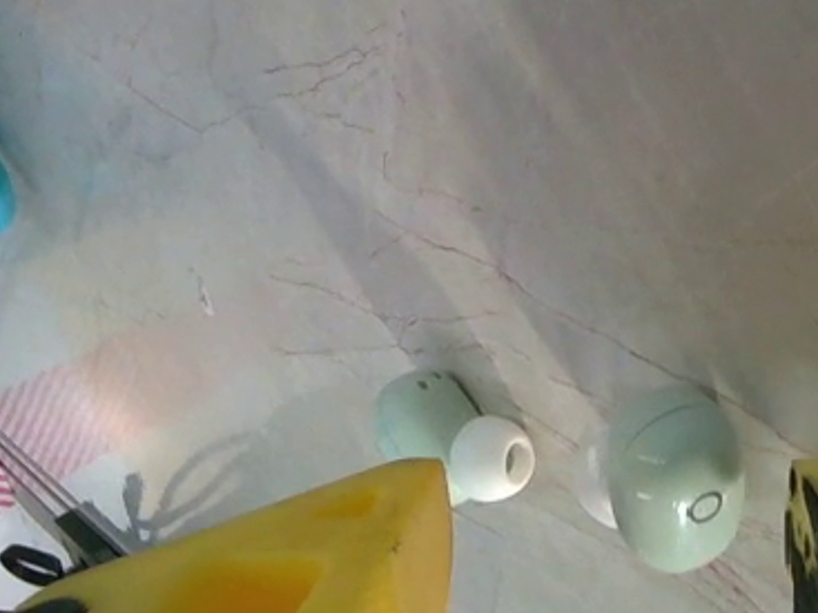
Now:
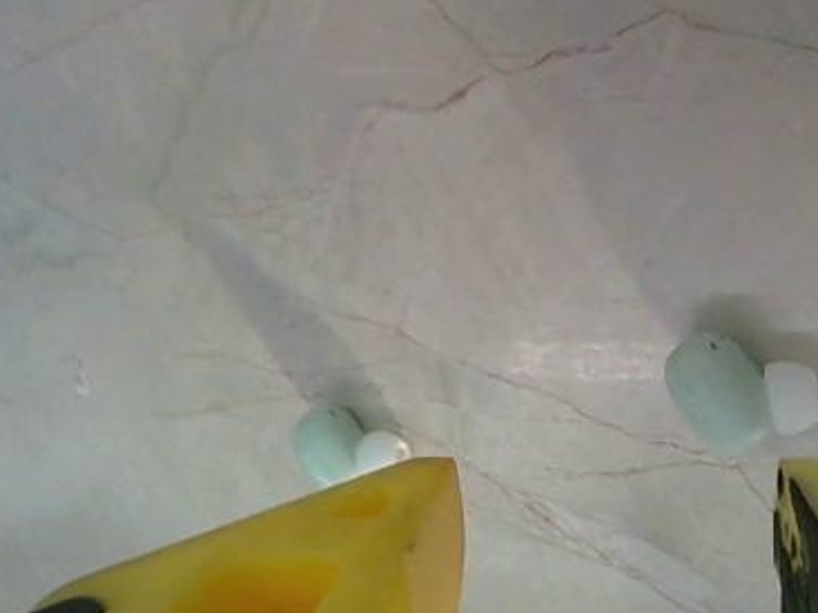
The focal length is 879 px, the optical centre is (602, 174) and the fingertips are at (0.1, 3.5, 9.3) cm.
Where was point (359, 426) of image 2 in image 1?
[471, 404]
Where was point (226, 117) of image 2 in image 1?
out of view
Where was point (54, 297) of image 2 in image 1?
[164, 202]
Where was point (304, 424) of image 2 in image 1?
[391, 394]
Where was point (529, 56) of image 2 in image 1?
out of view
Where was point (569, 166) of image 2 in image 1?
out of view
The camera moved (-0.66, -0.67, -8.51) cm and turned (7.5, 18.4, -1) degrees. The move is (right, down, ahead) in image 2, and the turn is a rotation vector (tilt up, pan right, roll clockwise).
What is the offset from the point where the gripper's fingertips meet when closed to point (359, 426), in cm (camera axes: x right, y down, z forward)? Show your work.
Same point in image 1: (471, 404)
Lens distortion: small
Without the rotation = (471, 404) rotated by (-7.5, -18.4, 1) degrees = (135, 562)
Parallax in x = 135 - 359 = -224 px
Pixels from centre = 135 - 602 = -467 px
Depth = (focal length × move right - pixels from centre × move ahead) / parallax = (879 × (-0.66) - (-467) × (-8.51)) / (-224) = (-580.14 - 3974.17) / (-224) = -4554.31 / (-224) = 20.3 cm
Right of the camera = (x - centre x) × depth / focal length = (359 - 602) × 20.3 / 879 = -5.6 cm
Down from the camera = (y - centre y) × depth / focal length = (426 - 174) × 20.3 / 879 = 5.8 cm
From the fingertips = (right, down, depth) - fingertips = (-5.6, 5.8, 20.3) - (0.1, 3.5, 9.3) = (-5.7, 2.3, 11.0) cm
Is that point where the fingertips would close? no
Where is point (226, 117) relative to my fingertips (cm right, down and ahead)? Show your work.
Same point in image 1: out of view, so can't triangulate
Estimated depth ≈ 19.7 cm
Right of the camera = (x - centre x) × depth / focal length = (226 - 602) × 19.7 / 879 = -8.4 cm
Down from the camera = (y - centre y) × depth / focal length = (117 - 174) × 19.7 / 879 = -1.3 cm
From the fingertips = (right, down, depth) - fingertips = (-8.4, -1.3, 19.7) - (0.1, 3.5, 9.3) = (-8.5, -4.8, 10.4) cm
Is that point where the fingertips would close? no
